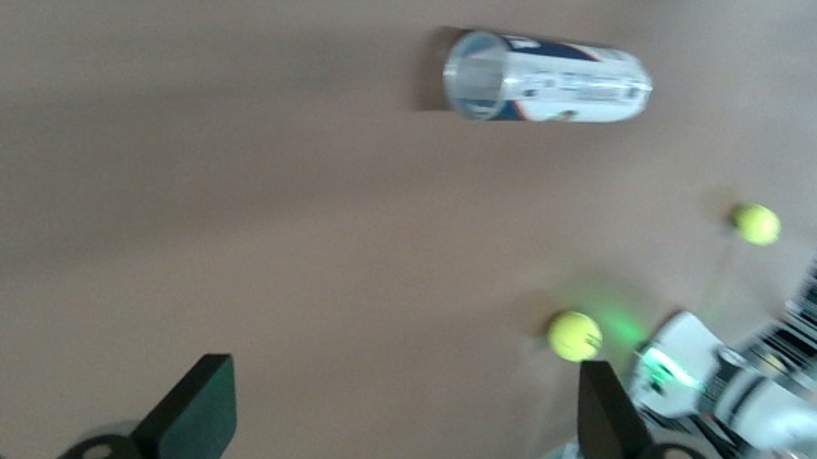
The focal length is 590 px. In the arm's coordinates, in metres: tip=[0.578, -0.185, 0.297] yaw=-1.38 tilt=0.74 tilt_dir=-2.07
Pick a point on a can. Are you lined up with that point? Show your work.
Can: pixel (508, 77)
Spot straight below the gripper: (157, 78)
Offset right in the picture ≈ 0.244 m
Offset up in the picture ≈ -0.037 m
Picture right, in the arm's axes = (cos(yaw), sin(yaw)) = (cos(-1.38), sin(-1.38)) = (0.190, -0.982)
Picture up, in the arm's axes = (-sin(yaw), cos(yaw)) = (0.982, 0.190)
Move = offset right * picture right + offset up * picture up = 0.244 * (0.190, -0.982) + (-0.037) * (0.982, 0.190) = (0.010, -0.247) m
New position = tip + move = (0.578, -0.185) + (0.010, -0.247) = (0.588, -0.432) m
Distance to move = sqrt(0.010^2 + (-0.247)^2) = 0.247 m
Lined up (within 0.02 m)? 0.247 >= 0.02, so no
